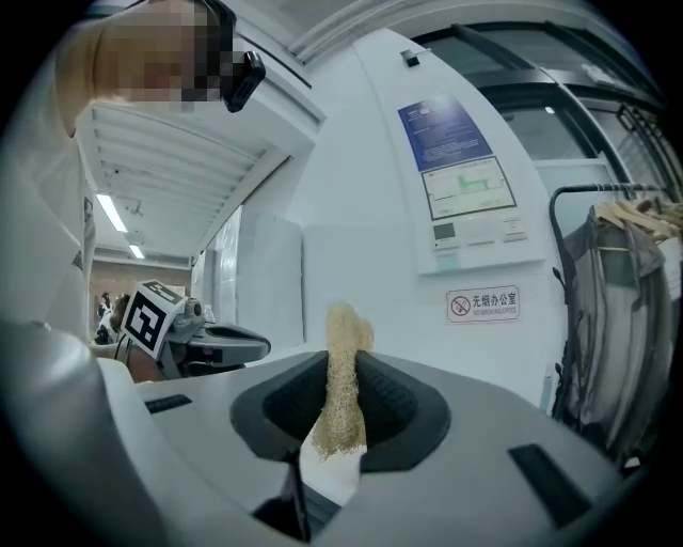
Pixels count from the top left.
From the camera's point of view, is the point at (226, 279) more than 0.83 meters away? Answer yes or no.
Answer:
no
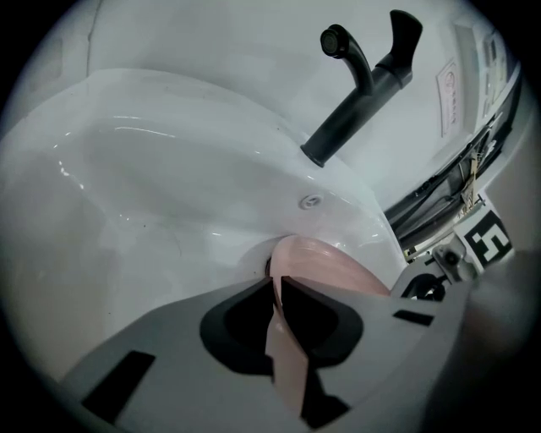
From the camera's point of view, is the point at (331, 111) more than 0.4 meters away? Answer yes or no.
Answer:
no
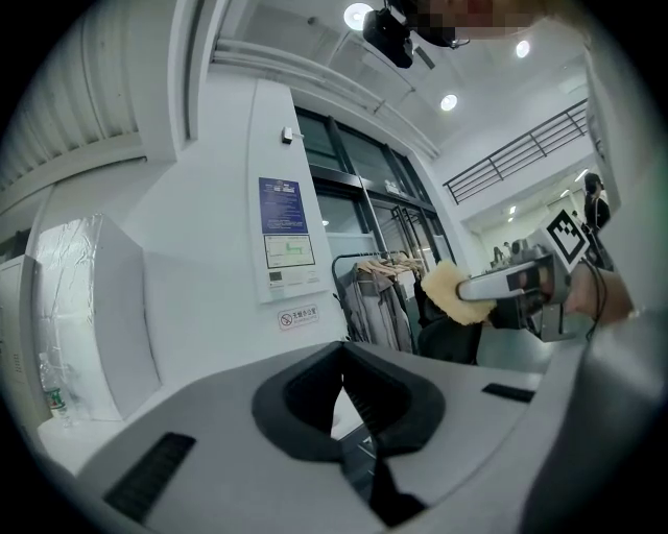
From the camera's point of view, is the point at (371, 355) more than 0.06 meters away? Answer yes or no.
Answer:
yes
